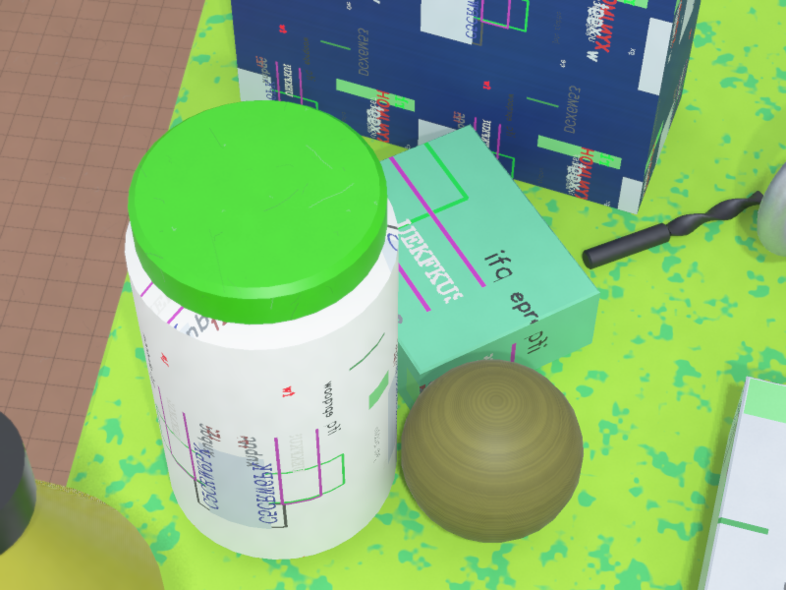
distance camera the jar @ (269, 323)
Report lengths in m. No need to be exact.
=> Roughly 0.43 meters from the viewpoint.
How far into the scene is the ball @ (491, 450), counting from the camera? Report lengths in m. No need to be exact.
=> I'd estimate 0.50 meters.
For this image, is the camera closer to the box @ (477, 266) or not, when compared with the spot at pixel (165, 86)?
=> Yes.
Figure out whether the spot at pixel (245, 442) or the spot at pixel (123, 130) is nearer the camera.
=> The spot at pixel (245, 442) is closest.
Please identify which of the spot at pixel (305, 398) and the spot at pixel (470, 325) is nearest the camera.
=> Looks like the spot at pixel (305, 398).
I want to know how far the spot at pixel (551, 205) is from the camera. Report lengths in m. No need to be exact.
=> Approximately 0.62 meters.
Camera distance of the spot at pixel (224, 112)? Report lengths in m. No need to be exact.
=> About 0.46 meters from the camera.
How far apart are the jar @ (269, 323) and the spot at pixel (470, 325) in real space, point to point? Report lengths in m. No need to be exact.
=> Somewhere around 0.13 meters.
